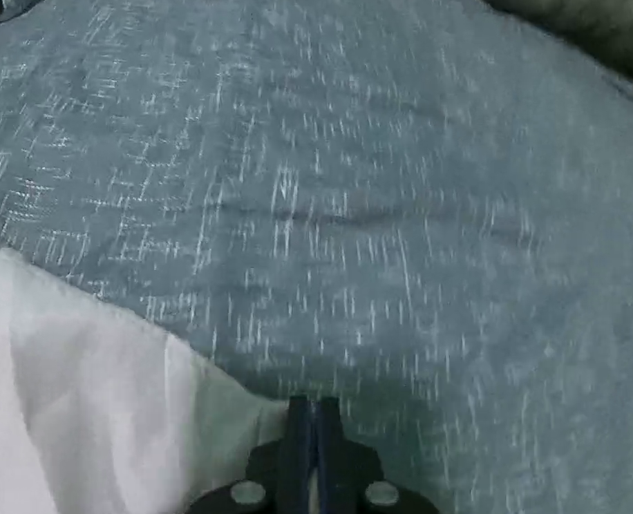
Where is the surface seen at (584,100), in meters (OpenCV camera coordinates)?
(0.242, -0.149, 0.313)

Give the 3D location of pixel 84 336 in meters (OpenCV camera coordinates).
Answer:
(-0.061, 0.020, 0.099)

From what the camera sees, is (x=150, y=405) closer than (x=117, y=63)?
Yes

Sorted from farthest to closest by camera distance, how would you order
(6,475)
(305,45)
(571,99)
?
1. (571,99)
2. (305,45)
3. (6,475)

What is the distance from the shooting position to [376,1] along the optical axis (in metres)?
0.294

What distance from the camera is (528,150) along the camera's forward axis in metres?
0.243

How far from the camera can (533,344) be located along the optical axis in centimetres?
16.7

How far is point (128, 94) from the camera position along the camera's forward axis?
183mm

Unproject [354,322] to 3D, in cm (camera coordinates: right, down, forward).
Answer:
(1.4, 2.3, 15.1)

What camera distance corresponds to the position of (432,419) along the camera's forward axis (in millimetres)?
139

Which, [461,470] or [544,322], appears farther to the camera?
[544,322]

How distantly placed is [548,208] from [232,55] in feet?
0.646

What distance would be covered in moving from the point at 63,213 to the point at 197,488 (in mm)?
114

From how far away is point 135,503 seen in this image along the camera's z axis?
0.084 meters

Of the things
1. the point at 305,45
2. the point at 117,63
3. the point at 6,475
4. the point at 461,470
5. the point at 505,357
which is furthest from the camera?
the point at 305,45

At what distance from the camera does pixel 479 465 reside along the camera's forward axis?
0.133 m

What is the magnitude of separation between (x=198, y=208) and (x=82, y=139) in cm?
6.7

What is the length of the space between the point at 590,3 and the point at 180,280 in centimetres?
48.3

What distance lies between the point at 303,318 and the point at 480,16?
0.354 m

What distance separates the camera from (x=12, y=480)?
0.075m

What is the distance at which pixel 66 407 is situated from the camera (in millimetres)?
89

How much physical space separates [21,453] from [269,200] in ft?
0.417

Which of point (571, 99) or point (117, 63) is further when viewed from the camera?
point (571, 99)
